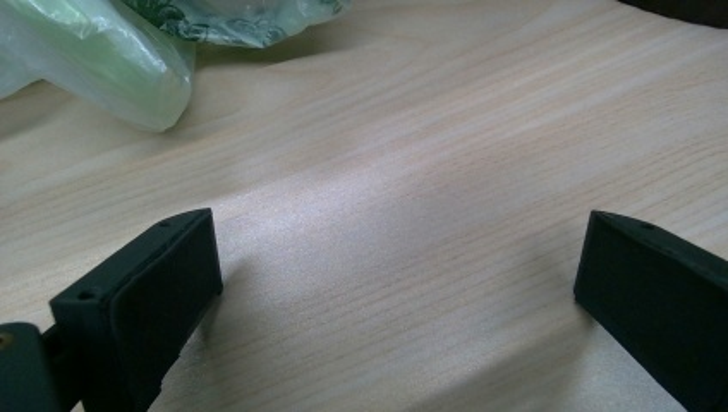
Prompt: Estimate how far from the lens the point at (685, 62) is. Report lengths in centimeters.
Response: Somewhere near 13.2 cm.

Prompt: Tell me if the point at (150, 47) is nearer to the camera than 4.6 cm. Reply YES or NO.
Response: NO

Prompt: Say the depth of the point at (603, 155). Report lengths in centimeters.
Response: Approximately 11.6 cm.

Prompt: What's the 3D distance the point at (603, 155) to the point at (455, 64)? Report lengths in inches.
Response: About 2.2 in.

